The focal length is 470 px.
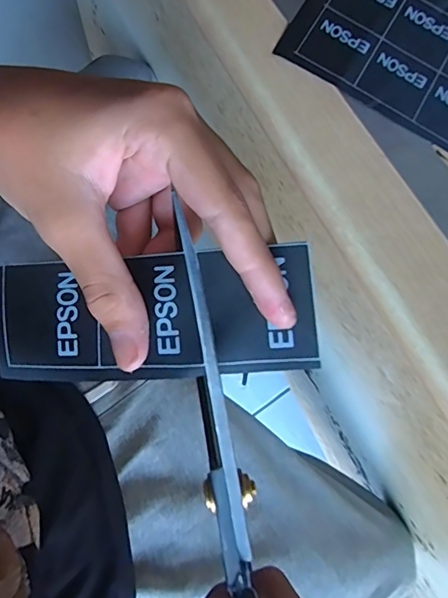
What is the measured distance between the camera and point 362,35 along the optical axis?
272 millimetres

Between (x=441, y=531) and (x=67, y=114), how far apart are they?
0.535 meters

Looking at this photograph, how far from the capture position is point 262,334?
17.3cm

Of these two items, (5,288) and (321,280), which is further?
(321,280)

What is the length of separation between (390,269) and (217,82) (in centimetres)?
22.3

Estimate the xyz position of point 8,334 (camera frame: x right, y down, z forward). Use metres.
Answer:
(-0.086, 0.012, 0.185)

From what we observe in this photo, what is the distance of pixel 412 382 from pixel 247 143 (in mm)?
215

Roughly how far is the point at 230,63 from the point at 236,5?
0.125ft

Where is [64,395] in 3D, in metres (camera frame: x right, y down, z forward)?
(-0.127, 0.070, 0.380)

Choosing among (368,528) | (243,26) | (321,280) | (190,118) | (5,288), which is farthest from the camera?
(368,528)

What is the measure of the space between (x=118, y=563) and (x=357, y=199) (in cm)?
31.3

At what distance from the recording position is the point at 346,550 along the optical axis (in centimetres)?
54.0

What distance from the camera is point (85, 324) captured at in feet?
0.589

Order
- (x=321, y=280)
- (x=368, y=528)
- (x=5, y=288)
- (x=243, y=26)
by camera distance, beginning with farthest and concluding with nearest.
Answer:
(x=368, y=528), (x=321, y=280), (x=243, y=26), (x=5, y=288)

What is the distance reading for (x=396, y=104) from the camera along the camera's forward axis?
10.76 inches

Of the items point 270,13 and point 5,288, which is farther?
point 270,13

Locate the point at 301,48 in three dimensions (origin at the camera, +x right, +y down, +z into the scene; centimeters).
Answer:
(4.7, -15.4, 26.6)

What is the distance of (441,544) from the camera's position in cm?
55.5

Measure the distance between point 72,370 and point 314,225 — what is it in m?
0.229

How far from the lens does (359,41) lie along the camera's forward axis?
27.1cm

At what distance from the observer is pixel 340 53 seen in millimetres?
270

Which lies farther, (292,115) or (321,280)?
(321,280)

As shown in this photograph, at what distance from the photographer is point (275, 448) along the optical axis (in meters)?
0.546
